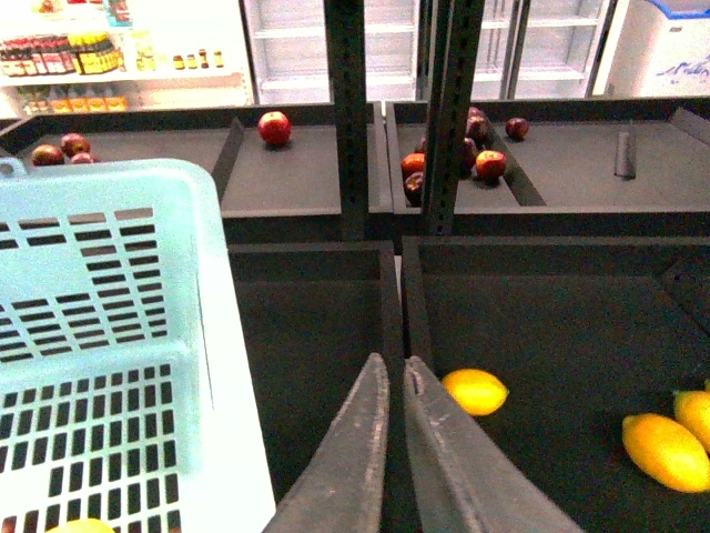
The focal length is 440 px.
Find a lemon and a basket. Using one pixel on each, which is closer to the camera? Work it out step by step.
Lemon: at (476, 391), depth ≈ 55.1 cm
Basket: at (112, 334), depth ≈ 37.7 cm
Depths: 37.7 < 55.1
Closer to the camera: basket
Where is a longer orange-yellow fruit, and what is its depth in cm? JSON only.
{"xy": [666, 450], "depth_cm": 47.9}
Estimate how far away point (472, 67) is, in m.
0.631
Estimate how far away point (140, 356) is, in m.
0.396
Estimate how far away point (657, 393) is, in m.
0.593
